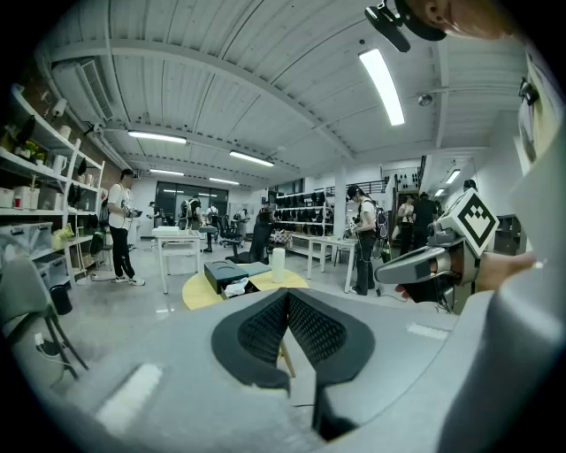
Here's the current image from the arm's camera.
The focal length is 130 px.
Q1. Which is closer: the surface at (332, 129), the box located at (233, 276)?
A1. the box located at (233, 276)

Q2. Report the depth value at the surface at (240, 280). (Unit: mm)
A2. 550 millimetres

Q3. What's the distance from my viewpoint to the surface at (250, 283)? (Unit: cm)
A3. 53.5 centimetres

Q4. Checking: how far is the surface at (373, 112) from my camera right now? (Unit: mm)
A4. 1593 millimetres

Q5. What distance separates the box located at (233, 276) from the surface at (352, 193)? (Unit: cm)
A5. 190.9 centimetres

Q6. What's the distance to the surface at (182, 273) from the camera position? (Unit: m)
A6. 1.988 metres

